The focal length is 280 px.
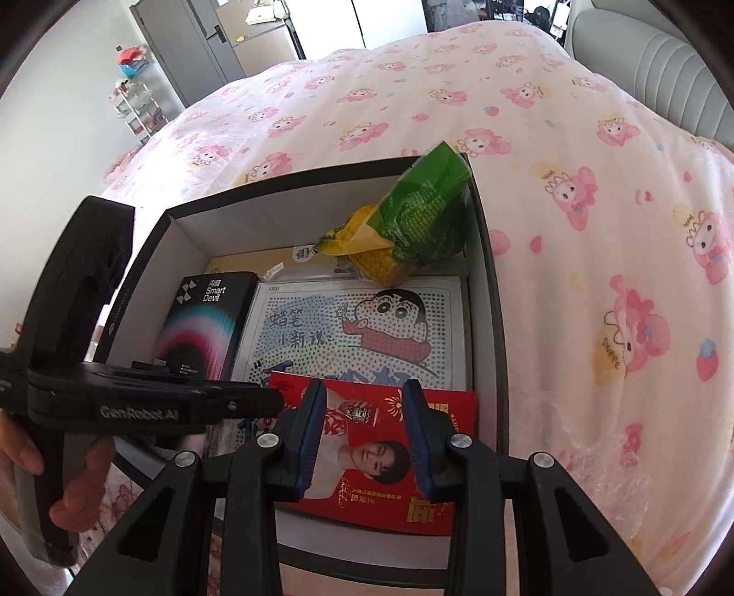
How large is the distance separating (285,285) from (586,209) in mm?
298

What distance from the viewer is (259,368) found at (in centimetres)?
19.9

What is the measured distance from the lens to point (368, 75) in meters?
0.525

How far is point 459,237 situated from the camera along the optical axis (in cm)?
18.2

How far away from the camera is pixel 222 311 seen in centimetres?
22.7

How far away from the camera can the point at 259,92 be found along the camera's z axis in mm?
632

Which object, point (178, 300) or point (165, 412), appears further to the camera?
point (178, 300)

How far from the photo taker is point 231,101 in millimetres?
667

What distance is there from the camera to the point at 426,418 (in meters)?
0.091

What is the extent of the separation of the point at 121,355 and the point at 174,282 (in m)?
0.100

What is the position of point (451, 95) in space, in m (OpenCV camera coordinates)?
(0.159, -0.399, 0.388)

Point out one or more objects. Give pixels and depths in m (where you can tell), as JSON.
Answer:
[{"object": "pink cartoon-print bedcover", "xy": [597, 182]}, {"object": "grey padded headboard", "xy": [665, 69]}, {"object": "cartoon sheet", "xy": [358, 330], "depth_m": 0.194}, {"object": "yellow-green snack bag", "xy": [413, 229], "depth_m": 0.159}, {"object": "red packet", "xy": [380, 487], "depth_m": 0.143}]

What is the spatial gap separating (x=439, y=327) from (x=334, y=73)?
774 mm

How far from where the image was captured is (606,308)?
0.541ft

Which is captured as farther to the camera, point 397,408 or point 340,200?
point 340,200

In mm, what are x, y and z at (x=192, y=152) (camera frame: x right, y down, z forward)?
(-366, -345, 453)

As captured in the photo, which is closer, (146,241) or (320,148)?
(146,241)

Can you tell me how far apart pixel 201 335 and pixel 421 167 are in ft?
0.713
